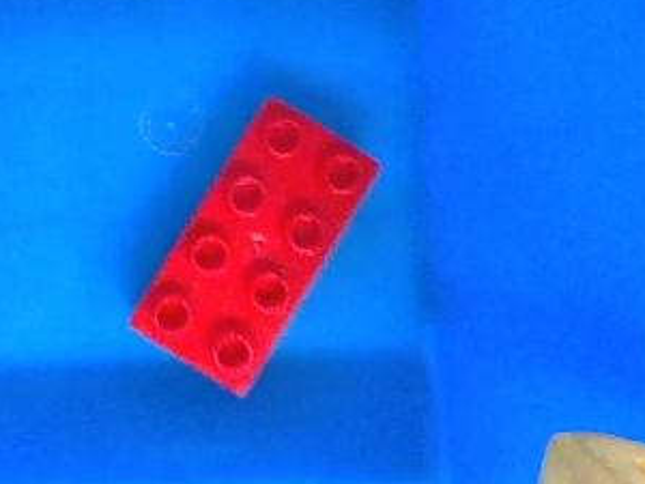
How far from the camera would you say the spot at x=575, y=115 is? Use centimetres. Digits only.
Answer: 15.0
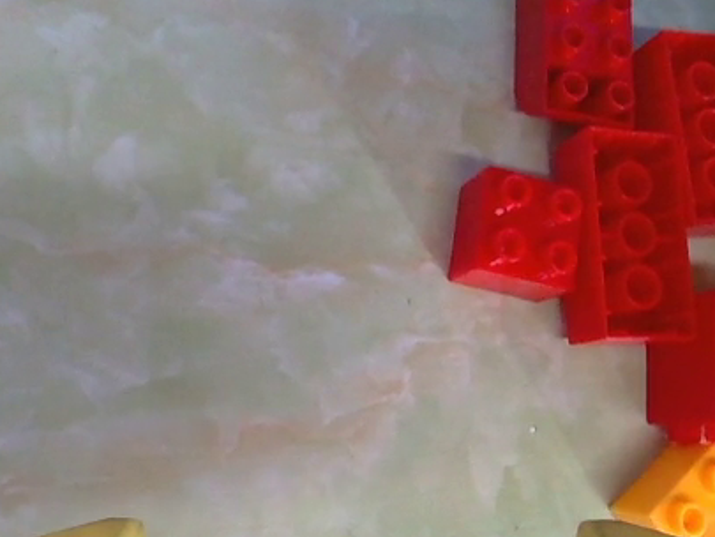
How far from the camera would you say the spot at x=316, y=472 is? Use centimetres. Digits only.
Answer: 18.8
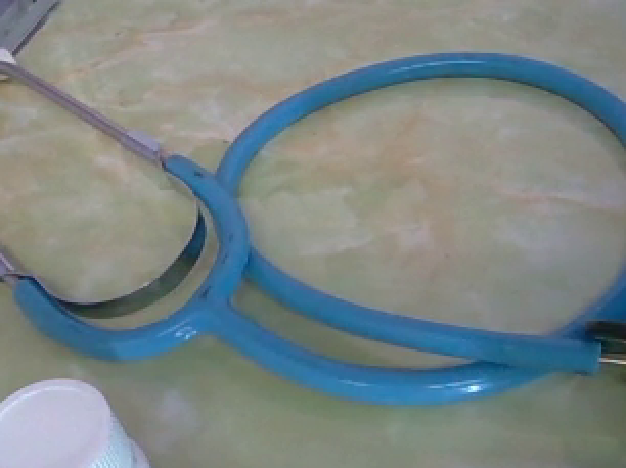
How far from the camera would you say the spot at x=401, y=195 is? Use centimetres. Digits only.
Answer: 25.7
